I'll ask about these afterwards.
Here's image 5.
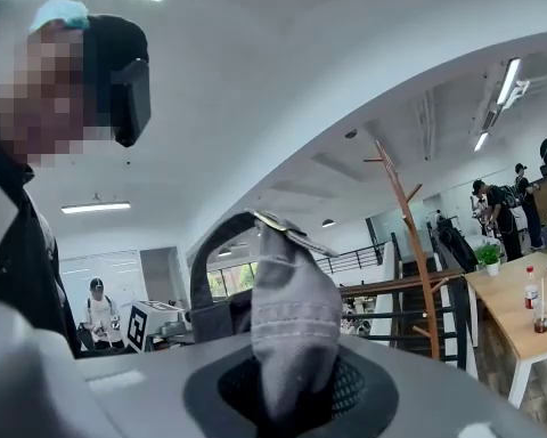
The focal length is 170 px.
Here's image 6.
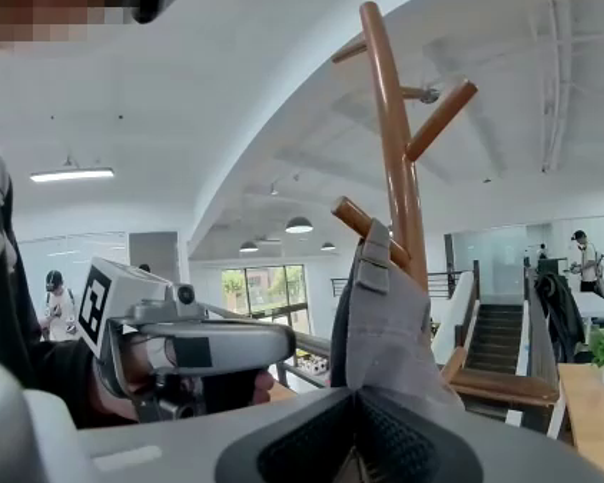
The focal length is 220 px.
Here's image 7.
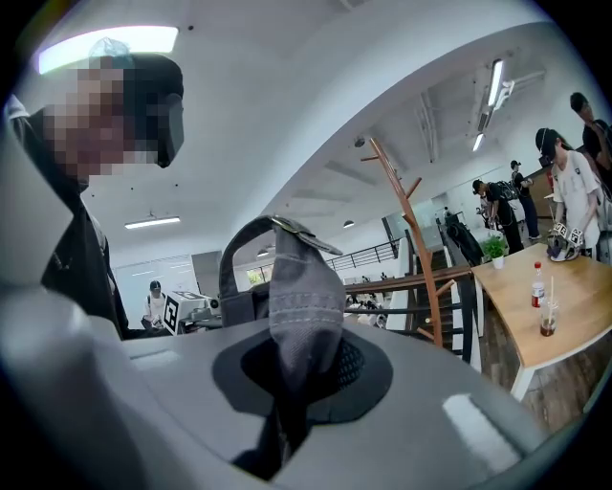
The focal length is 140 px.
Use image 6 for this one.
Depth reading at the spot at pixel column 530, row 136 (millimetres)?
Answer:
1824
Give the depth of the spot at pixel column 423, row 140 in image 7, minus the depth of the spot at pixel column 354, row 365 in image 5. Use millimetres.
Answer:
2120
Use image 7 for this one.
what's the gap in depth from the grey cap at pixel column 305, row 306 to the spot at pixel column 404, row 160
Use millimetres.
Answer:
2778
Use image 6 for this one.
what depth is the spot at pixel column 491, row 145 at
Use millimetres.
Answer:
2280
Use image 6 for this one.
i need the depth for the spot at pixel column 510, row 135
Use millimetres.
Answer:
1984
